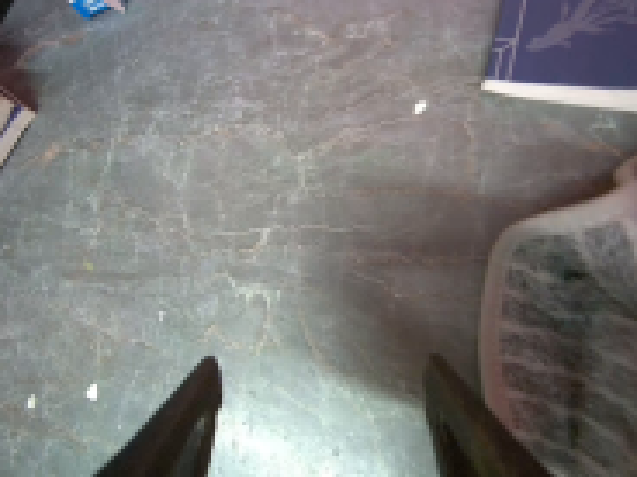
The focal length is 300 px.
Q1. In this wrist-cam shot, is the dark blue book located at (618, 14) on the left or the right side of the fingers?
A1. right

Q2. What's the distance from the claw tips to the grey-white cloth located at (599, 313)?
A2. 4.3 in

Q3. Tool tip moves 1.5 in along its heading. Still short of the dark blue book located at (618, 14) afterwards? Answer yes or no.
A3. yes

